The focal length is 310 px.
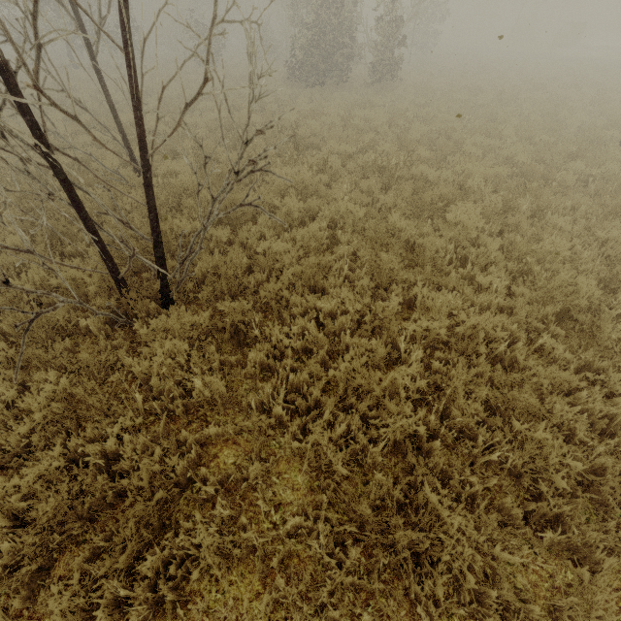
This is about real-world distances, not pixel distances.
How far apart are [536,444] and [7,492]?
4702mm

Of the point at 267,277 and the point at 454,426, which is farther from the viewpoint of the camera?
the point at 267,277

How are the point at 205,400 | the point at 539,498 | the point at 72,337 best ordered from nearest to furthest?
1. the point at 539,498
2. the point at 205,400
3. the point at 72,337

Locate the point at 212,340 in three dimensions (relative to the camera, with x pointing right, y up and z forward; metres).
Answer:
(-1.38, -0.42, 4.39)

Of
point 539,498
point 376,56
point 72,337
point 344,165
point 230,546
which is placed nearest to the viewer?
point 230,546

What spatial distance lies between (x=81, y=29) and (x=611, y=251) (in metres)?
9.98

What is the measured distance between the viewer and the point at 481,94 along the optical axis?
599 inches

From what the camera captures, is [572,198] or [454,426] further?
[572,198]

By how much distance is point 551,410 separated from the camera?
10.2ft

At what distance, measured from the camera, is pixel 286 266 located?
4578 millimetres

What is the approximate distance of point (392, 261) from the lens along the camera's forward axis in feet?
16.3

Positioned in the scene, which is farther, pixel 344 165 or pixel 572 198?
pixel 344 165

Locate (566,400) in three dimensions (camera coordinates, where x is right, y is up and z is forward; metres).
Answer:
(2.48, -0.87, 3.02)

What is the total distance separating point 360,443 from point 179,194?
22.8ft

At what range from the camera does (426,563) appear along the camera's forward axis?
8.04 ft

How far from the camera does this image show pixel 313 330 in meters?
4.06

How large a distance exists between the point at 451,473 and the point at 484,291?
296cm

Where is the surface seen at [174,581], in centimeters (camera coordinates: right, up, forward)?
(-104, -206, 236)

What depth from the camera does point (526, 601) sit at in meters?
2.43

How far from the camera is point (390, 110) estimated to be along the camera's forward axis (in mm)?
13141

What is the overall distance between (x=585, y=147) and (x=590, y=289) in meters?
7.47

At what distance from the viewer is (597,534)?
2.38 m

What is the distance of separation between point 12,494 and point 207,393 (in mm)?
1703
